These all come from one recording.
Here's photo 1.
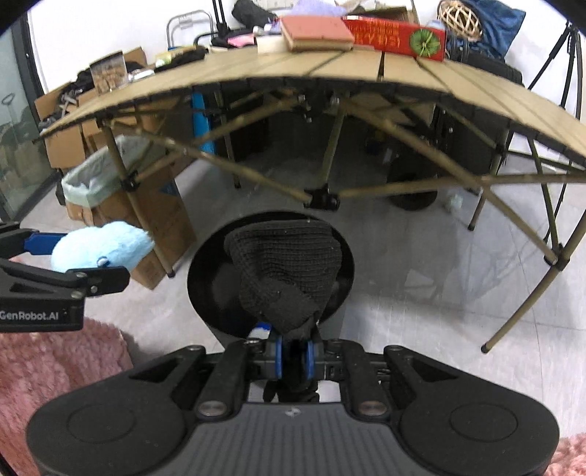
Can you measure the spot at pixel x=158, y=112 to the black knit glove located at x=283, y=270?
Estimated: 570 millimetres.
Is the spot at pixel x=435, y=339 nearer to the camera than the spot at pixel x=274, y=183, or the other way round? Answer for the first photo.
Closer: the spot at pixel x=274, y=183
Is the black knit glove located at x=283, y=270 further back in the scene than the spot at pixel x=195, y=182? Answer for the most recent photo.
No
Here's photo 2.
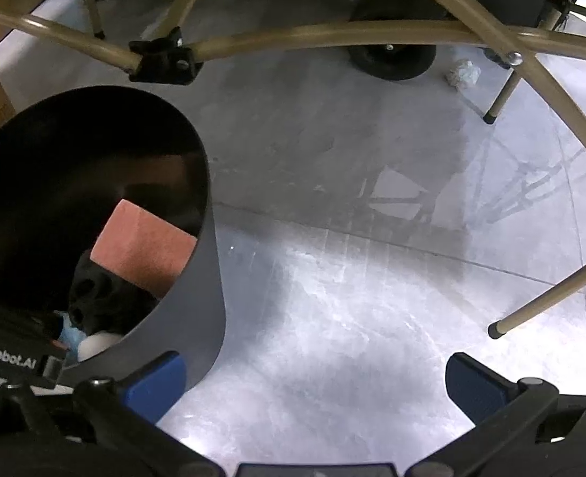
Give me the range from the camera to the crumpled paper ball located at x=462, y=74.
Its depth is about 690 millimetres.
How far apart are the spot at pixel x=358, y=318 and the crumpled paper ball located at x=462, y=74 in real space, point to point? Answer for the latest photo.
531 millimetres
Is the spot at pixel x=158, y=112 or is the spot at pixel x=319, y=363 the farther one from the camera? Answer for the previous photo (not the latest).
The spot at pixel x=158, y=112 sits farther back.
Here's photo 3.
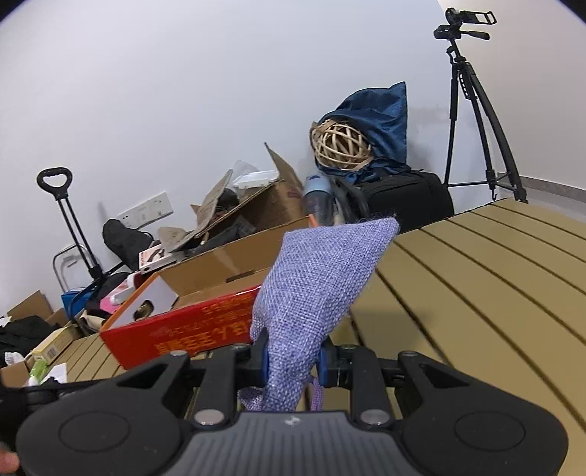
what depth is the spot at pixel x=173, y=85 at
Looks like 924 millimetres.
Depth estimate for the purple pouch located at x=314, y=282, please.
The depth is 123 millimetres.
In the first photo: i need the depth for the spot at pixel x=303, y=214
The camera is 408 millimetres from the spot at pixel x=303, y=214.
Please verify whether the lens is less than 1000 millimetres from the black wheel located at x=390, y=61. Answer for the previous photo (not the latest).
Yes
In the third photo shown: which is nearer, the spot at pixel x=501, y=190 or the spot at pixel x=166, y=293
Should be the spot at pixel x=166, y=293.
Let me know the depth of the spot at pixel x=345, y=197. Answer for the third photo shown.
Depth: 519 millimetres.
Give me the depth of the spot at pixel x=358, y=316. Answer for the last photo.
Somewhere near 296 millimetres.
